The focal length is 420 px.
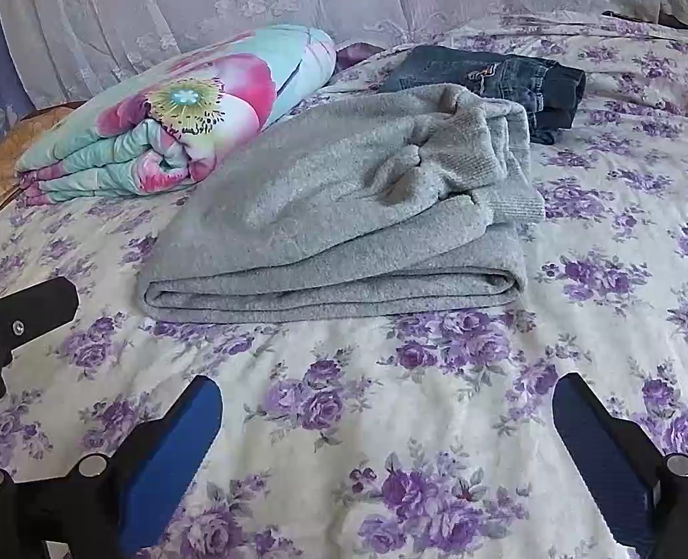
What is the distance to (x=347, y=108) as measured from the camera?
28.8 centimetres

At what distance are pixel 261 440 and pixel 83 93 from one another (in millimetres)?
1062

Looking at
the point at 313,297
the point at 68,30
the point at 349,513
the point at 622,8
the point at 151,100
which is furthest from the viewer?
the point at 68,30

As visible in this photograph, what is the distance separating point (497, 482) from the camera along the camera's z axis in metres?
0.128

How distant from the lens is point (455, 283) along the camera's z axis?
0.210 m

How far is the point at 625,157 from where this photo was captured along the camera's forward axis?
33.3 centimetres

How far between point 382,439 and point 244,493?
59 mm

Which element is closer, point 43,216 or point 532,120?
point 532,120

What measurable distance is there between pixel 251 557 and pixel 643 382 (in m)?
0.178

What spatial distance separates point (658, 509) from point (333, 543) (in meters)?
0.107

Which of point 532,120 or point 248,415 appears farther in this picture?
point 532,120

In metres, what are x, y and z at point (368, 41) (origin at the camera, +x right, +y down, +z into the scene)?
(0.035, -0.430, 0.664)

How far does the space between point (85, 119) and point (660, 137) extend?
0.730 m

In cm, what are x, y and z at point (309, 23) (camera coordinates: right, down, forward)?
(-7.5, -46.8, 65.9)

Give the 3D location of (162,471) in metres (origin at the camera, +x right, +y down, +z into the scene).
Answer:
(-0.041, 0.042, 0.078)

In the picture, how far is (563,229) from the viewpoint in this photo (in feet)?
0.839

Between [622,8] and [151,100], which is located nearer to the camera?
[151,100]

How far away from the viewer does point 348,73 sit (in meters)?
0.656

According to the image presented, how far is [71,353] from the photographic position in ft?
0.732

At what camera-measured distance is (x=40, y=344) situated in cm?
23.6

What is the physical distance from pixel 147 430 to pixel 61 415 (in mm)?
153

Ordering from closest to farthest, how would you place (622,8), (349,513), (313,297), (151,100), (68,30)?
(349,513) < (313,297) < (151,100) < (622,8) < (68,30)

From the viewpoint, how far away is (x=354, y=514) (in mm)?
132
